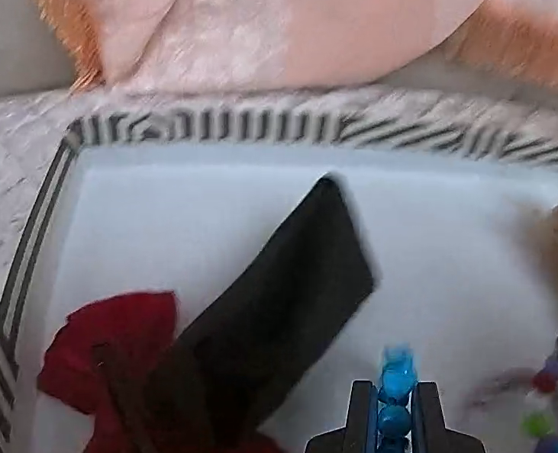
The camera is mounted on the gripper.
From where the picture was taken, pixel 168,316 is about 7 inches away.
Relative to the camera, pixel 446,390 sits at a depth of 7 inches.
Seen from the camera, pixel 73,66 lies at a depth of 13 inches.
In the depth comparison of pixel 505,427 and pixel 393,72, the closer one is pixel 505,427.
